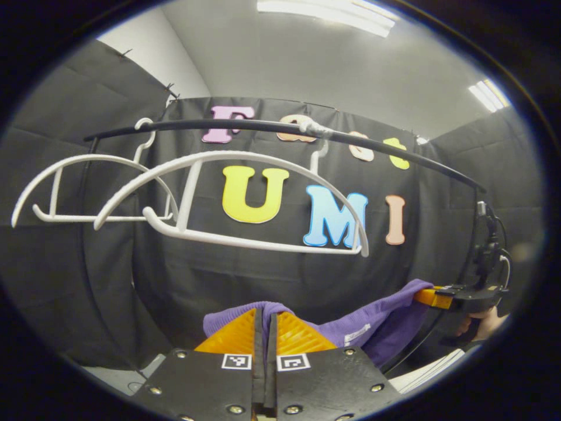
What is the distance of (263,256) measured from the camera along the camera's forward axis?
0.812 meters

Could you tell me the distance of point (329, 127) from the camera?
106.2cm

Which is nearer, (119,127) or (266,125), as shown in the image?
(266,125)

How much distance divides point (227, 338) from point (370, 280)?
38.78 inches

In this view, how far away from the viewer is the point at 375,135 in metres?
1.093

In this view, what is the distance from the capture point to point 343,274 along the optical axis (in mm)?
834

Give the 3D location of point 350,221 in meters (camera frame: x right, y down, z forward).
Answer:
(0.355, 0.060, 0.890)

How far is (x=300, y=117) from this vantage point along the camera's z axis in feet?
3.431

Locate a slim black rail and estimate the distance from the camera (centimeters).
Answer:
(383, 146), 25.6 centimeters

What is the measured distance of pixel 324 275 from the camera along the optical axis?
822 mm

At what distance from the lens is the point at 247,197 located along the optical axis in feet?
2.987

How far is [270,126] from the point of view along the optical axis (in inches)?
9.75

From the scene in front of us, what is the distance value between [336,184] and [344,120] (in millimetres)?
572

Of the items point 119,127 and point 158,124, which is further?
point 119,127

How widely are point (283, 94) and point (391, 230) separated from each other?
7.943 feet

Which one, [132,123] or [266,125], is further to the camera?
[132,123]

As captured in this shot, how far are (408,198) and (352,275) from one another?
26.33 inches

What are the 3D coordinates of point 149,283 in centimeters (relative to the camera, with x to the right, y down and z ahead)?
(-68.7, 44.6, 74.1)
